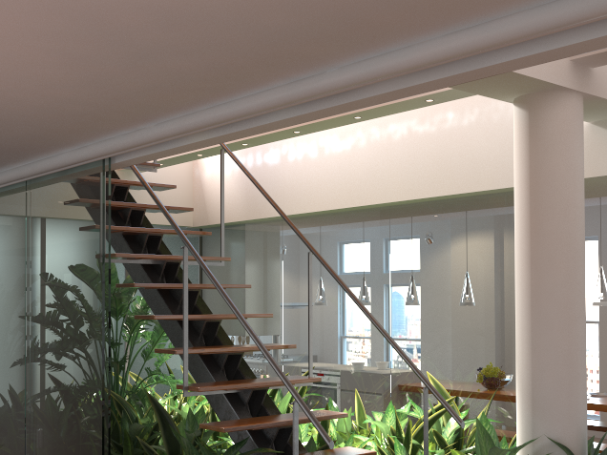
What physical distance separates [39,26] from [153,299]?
2.53 meters

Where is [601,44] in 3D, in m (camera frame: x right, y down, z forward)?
(0.80, -0.49, 2.32)

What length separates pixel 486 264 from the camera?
17.8 ft

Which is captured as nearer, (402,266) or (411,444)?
(411,444)

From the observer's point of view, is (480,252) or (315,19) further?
(480,252)

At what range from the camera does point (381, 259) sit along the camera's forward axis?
6115 mm

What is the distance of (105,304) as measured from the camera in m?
4.15

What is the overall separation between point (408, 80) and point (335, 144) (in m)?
3.58

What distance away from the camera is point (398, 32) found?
2453 millimetres

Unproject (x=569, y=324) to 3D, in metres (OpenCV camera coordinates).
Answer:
(1.25, 0.46, 3.97)

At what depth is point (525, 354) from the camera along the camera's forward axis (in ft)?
13.2

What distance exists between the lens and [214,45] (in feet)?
8.38

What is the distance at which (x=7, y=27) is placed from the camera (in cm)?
237

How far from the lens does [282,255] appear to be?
6.96 metres

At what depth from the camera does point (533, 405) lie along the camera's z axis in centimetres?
398

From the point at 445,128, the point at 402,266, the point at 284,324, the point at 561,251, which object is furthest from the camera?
the point at 284,324

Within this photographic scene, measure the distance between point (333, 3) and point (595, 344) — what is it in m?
8.58

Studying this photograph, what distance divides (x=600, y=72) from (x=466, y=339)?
78.7 inches

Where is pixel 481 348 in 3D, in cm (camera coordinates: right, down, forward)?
(114, 78, 540)

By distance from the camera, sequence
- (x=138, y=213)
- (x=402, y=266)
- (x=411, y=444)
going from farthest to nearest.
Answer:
(x=402, y=266) → (x=138, y=213) → (x=411, y=444)

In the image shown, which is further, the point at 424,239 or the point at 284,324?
the point at 284,324

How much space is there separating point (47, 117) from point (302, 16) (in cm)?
161

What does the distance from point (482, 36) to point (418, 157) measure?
338 cm
